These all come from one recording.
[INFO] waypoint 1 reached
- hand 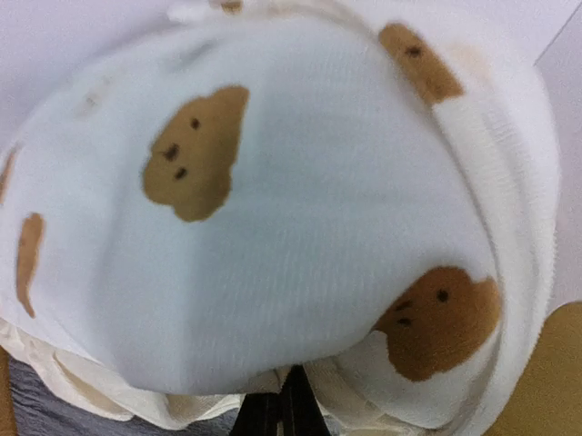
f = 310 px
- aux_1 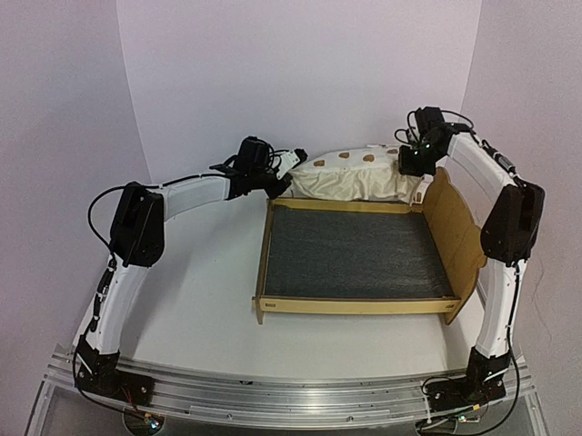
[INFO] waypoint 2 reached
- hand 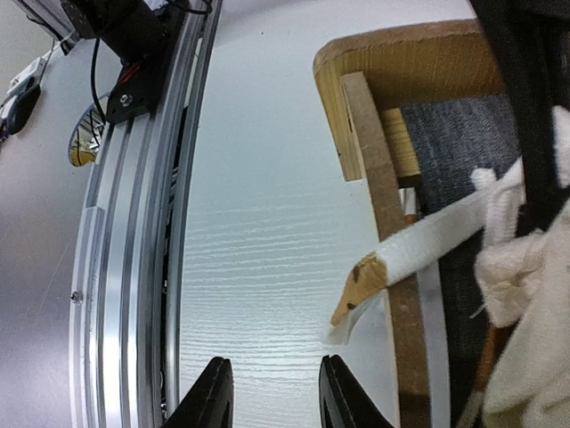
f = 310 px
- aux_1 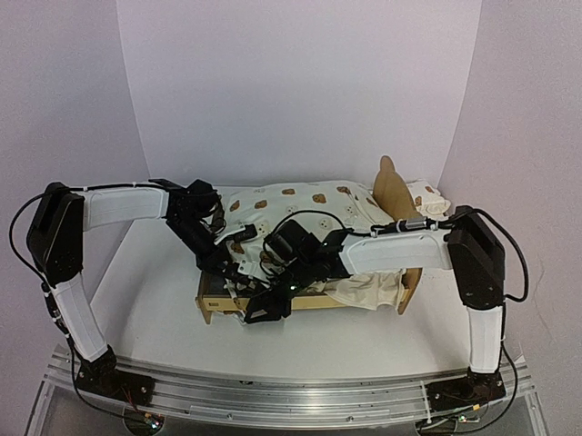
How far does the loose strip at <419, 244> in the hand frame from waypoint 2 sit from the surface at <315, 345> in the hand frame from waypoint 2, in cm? 12.1cm
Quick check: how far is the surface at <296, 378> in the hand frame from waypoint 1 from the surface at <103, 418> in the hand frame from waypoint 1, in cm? 28.2cm
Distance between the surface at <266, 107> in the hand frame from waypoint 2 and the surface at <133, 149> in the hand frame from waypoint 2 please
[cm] 13.1cm
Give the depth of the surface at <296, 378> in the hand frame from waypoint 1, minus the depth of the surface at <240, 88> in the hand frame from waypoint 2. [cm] -17.8cm
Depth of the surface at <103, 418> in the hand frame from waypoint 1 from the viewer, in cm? 23.1cm
